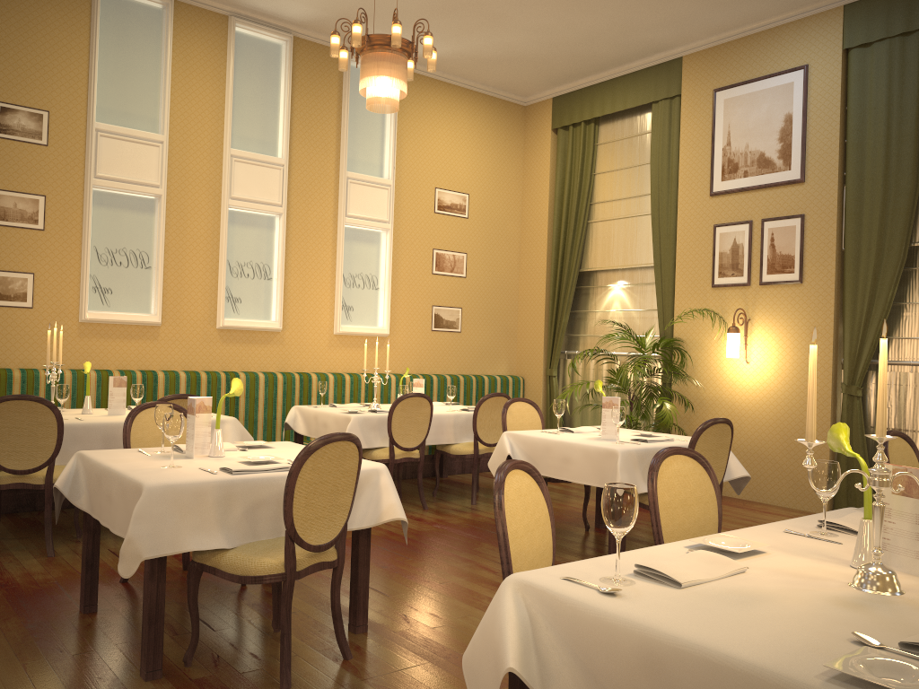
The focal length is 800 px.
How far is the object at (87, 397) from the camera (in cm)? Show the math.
Endpoints: (87, 361), (86, 414)
True span ≈ 37.3 cm
Span in pixels = √((87 - 86)² + (414 - 361)²) = 53 px
Distance = focal length · true span / span in pixels = 800 · 37.3 / 53 = 563.0 cm
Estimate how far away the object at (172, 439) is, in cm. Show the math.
Endpoints: (174, 409), (169, 468)
True span ≈ 24.9 cm
Span in pixels = √((174 - 169)² + (468 - 409)²) = 59 px
Distance = focal length · true span / span in pixels = 800 · 24.9 / 59 = 337.6 cm
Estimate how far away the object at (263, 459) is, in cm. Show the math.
Endpoints: (237, 461), (286, 459)
True span ≈ 22.1 cm
Span in pixels = √((286 - 237)² + (461 - 459)²) = 49 px
Distance = focal length · true span / span in pixels = 800 · 22.1 / 49 = 360.8 cm
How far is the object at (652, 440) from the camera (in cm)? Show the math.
Endpoints: (630, 439), (675, 440)
True span ≈ 29.1 cm
Span in pixels = √((675 - 630)² + (440 - 439)²) = 45 px
Distance = focal length · true span / span in pixels = 800 · 29.1 / 45 = 517.3 cm
